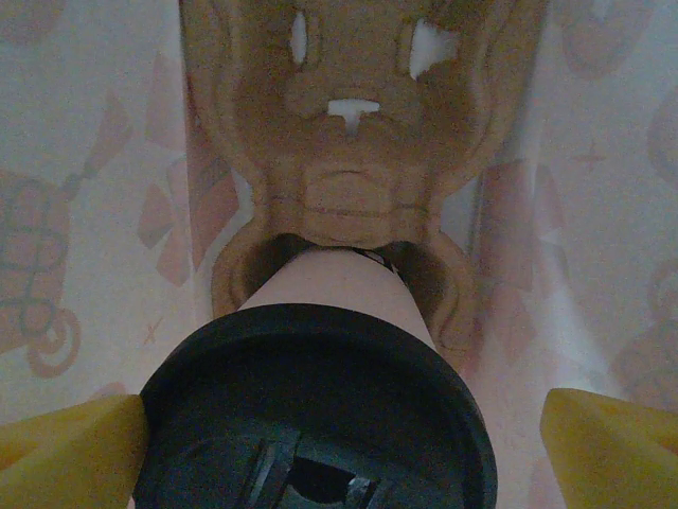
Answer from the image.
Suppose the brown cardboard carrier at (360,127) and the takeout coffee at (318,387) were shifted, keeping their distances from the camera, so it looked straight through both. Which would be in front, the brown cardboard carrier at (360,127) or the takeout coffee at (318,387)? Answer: the takeout coffee
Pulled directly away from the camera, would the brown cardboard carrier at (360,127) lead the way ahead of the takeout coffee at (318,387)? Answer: yes
